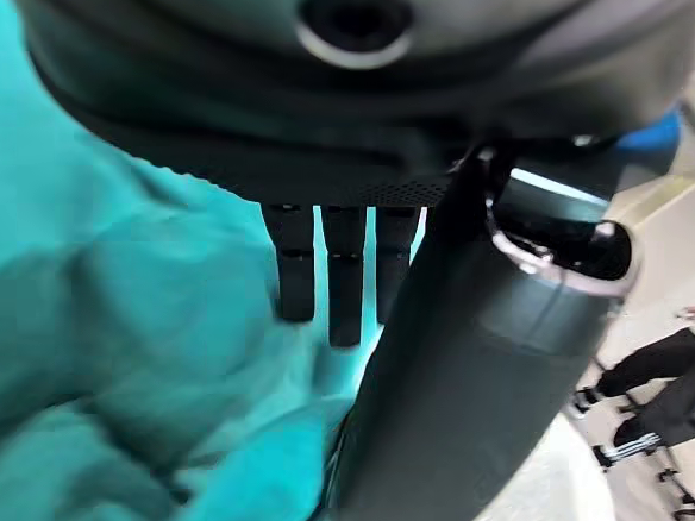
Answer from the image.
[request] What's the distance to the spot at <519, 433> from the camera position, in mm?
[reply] Roughly 66 mm.
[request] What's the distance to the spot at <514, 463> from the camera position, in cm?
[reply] Roughly 7.0 cm.
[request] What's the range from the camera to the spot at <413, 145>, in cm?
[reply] Roughly 6.1 cm.
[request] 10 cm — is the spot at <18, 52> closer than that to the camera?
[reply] No.
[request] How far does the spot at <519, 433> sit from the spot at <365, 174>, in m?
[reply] Roughly 0.058 m.
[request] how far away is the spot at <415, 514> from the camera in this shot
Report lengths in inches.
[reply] Roughly 3.3 in.
